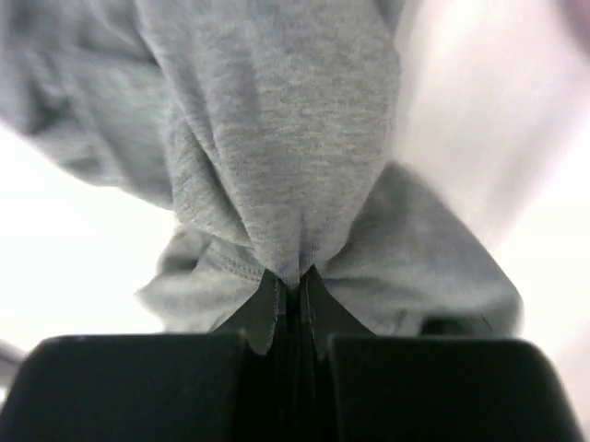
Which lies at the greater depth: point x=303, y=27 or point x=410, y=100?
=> point x=410, y=100
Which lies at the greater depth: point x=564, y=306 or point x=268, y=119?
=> point x=564, y=306
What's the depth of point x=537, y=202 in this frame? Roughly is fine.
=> 18 cm
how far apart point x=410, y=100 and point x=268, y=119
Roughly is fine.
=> 7 cm
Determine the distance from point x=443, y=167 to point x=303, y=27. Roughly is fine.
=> 9 cm
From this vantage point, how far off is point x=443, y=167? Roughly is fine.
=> 17 cm
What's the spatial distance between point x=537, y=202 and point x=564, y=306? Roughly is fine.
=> 6 cm
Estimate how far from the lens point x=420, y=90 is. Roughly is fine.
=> 16 cm
